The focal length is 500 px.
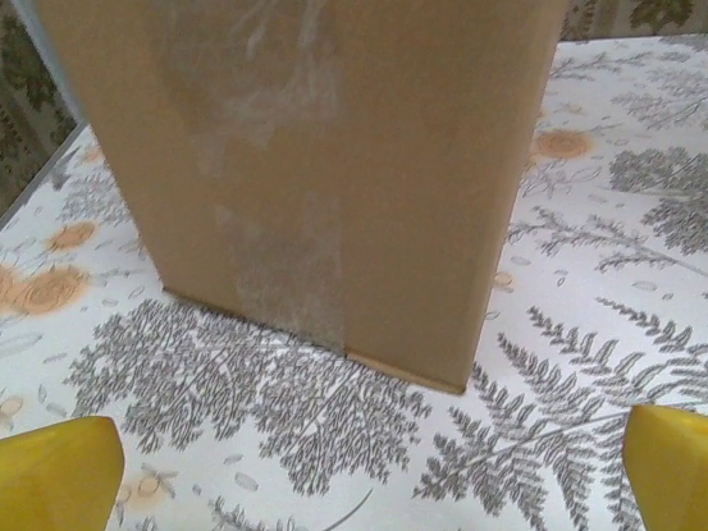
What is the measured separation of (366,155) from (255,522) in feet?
0.392

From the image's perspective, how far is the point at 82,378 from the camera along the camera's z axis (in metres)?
0.203

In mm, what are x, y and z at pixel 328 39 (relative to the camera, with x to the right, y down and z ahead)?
(-5, -47, 103)

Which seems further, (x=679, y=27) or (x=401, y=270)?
(x=679, y=27)

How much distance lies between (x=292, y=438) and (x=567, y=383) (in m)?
0.102

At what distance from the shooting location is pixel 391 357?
185 millimetres

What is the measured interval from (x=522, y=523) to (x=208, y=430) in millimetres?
110

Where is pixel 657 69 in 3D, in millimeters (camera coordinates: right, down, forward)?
(213, -137, 341)

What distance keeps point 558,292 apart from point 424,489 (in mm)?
102

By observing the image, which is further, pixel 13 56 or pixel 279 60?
pixel 13 56

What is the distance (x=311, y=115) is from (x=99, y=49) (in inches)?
2.50

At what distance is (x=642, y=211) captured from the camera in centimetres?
24.2

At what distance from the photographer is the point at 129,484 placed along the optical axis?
0.171 metres

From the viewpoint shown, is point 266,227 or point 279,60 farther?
point 266,227

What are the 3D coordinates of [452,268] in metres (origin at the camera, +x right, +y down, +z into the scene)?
(0.027, 0.001, 0.138)

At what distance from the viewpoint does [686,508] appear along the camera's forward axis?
3.01 inches

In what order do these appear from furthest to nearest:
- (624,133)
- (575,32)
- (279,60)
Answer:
(575,32) → (624,133) → (279,60)

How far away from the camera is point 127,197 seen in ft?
0.589

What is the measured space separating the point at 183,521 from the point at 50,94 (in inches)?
16.21

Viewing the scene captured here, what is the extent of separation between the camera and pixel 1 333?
223mm

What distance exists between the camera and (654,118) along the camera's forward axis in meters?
0.299

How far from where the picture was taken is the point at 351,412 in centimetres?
18.2

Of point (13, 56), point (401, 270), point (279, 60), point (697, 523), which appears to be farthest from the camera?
point (13, 56)
